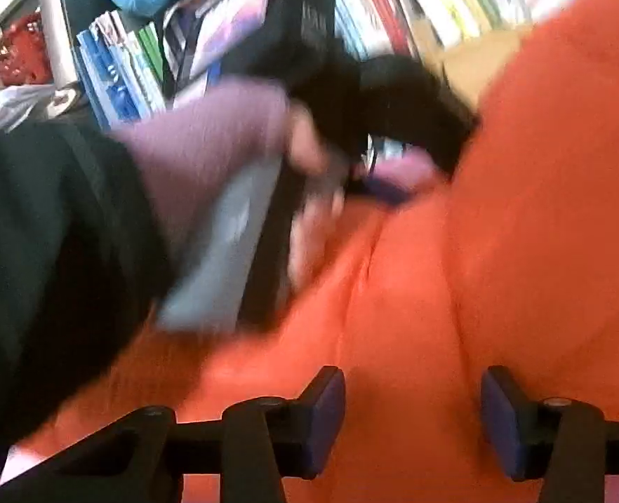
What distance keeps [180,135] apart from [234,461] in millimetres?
131

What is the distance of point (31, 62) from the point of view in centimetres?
55.3

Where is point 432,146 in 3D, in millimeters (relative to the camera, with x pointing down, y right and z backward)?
(-54, 62, -261)

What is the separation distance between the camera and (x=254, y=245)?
0.184 m

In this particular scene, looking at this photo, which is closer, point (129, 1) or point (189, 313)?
point (189, 313)

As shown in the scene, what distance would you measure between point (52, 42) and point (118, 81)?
10.2 cm

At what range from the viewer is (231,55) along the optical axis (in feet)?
0.684

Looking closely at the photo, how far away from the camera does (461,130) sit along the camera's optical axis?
0.250m

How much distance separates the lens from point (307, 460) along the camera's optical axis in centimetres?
9.0

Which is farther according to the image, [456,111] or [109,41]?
[109,41]

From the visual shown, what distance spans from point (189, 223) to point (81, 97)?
464 mm

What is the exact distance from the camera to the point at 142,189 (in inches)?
6.46

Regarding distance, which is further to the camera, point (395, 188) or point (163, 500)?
point (395, 188)

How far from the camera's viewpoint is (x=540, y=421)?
0.281ft

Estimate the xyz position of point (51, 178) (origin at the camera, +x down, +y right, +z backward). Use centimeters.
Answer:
(-2.2, -8.0, -14.6)

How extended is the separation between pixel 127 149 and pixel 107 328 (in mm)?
57

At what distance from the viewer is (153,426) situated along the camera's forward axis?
0.085 meters

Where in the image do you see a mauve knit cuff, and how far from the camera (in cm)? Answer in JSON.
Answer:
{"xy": [206, 137], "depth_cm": 18.3}
